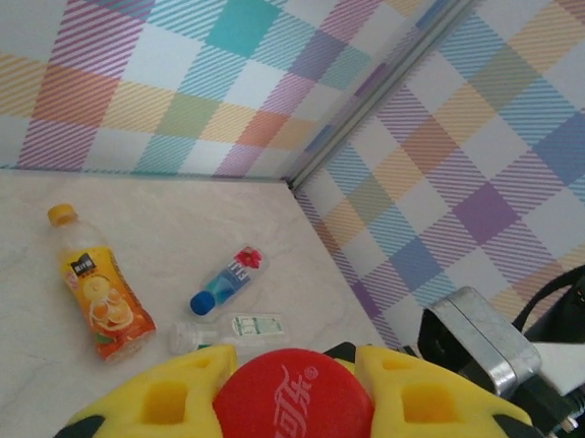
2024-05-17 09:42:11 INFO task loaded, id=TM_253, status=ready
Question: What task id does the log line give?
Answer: TM_253

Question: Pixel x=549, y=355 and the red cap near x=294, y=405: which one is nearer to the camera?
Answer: The red cap near x=294, y=405.

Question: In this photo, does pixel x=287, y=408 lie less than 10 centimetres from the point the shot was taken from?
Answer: Yes.

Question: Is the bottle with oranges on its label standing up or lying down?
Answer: It is lying down on its side.

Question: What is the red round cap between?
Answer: The two yellow gripper fingers

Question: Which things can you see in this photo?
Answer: Bottles, a red cap, yellow gripper fingers, plaid walls, a pale surface

